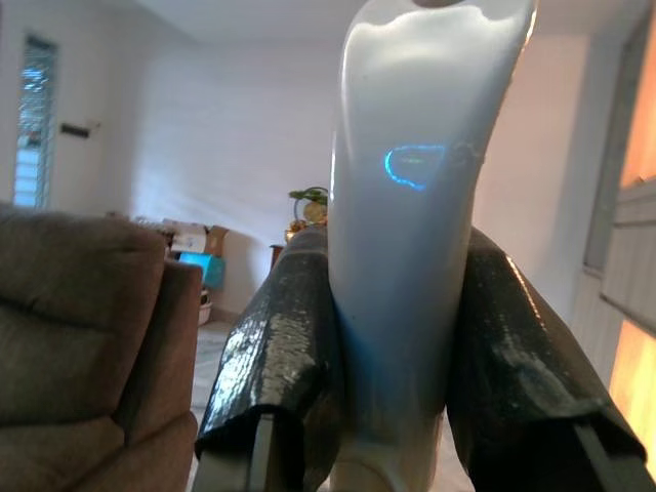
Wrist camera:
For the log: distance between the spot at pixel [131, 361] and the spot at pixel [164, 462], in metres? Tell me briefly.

0.257 m or so.

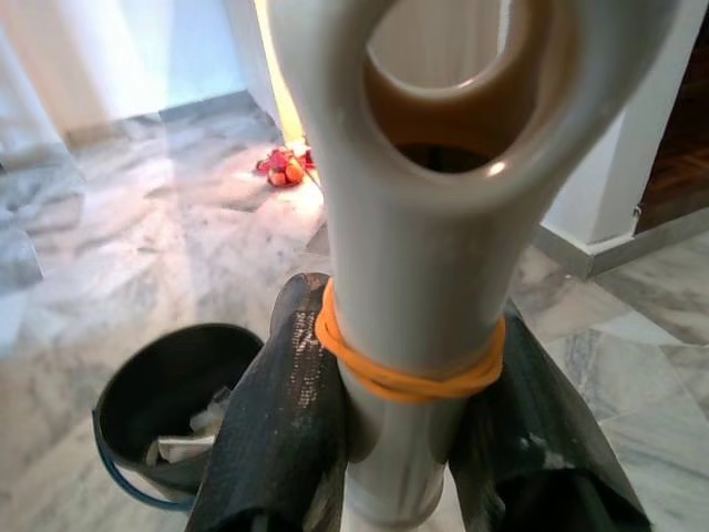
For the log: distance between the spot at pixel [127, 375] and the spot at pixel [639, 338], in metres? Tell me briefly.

1.050 m or so.

